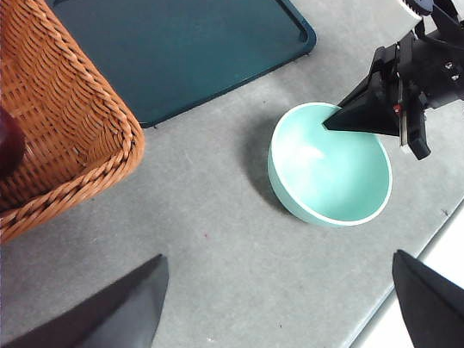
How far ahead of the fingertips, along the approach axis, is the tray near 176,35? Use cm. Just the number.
32.4

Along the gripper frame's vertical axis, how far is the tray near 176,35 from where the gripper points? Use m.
up: 0.058

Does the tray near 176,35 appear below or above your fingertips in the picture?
above

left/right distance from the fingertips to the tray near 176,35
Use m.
left: 0.110

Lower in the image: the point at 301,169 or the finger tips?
the finger tips

